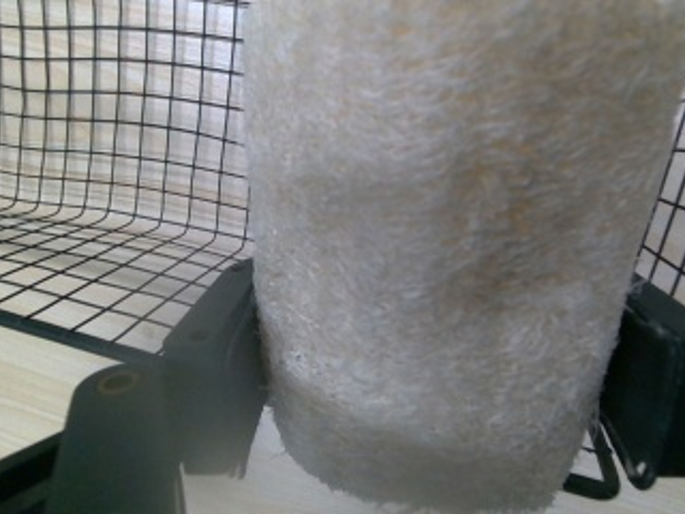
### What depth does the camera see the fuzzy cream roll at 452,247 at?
5.4 centimetres

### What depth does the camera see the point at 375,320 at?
6.1 centimetres

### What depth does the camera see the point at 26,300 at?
24.5 centimetres

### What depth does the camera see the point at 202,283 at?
21.0 centimetres

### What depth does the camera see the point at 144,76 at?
19.5 centimetres

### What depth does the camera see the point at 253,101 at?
6.1 centimetres

